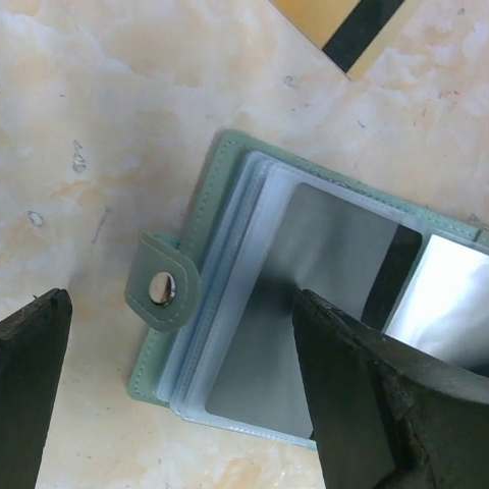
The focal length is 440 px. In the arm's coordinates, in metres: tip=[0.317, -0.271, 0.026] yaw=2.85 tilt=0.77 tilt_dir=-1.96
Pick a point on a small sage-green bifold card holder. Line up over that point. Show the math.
Small sage-green bifold card holder: pixel (482, 301)
Going straight down, the gripper lands at: (179, 301)
Error right in the picture ≈ 0.120 m
Error up in the picture ≈ -0.004 m
Picture right, in the arm's axes = (cos(yaw), sin(yaw)) = (cos(2.85), sin(2.85)) = (-0.958, 0.287)
Picture up, in the arm's axes = (-sin(yaw), cos(yaw)) = (-0.287, -0.958)
Move = error right · picture right + error up · picture up = 0.120 · (-0.958, 0.287) + (-0.004) · (-0.287, -0.958) = (-0.114, 0.038) m
Goal = tip + move = (0.317, -0.271) + (-0.114, 0.038) = (0.203, -0.233) m
Distance to move = √((-0.114)² + 0.038²) = 0.120 m
Lined up before the move (within 0.02 m)? 0.120 ≥ 0.02, so no
